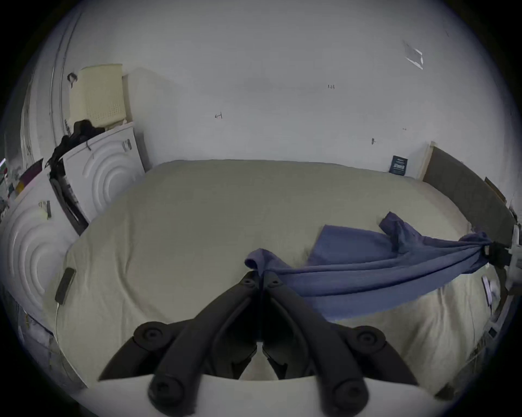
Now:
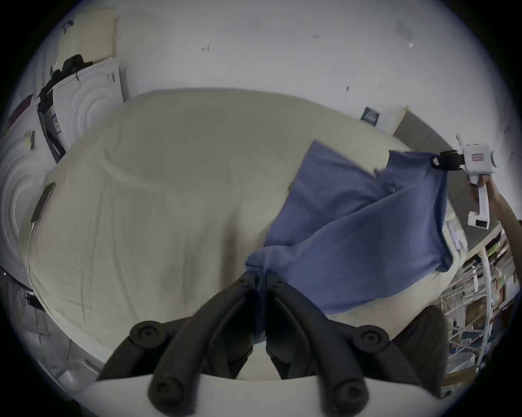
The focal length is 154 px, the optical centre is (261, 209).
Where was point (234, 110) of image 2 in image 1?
[252, 209]
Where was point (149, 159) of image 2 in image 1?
[160, 297]
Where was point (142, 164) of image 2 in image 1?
[155, 302]
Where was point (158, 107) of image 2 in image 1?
[172, 195]
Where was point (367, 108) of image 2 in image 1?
[394, 157]
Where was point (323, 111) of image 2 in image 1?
[352, 177]
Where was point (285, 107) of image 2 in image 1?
[310, 187]
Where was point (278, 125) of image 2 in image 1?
[303, 234]
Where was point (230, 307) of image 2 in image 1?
on the gripper
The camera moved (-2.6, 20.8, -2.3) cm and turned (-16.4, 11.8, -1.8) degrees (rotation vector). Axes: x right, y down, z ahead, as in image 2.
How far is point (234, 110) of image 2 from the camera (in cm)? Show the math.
In image 1: (252, 209)
Lens distortion: too large to triangulate
Depth by eye ≈ 45.5 cm
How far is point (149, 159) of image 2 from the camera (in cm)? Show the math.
In image 1: (160, 297)
Lens distortion: too large to triangulate
Depth by eye ≈ 25.2 cm
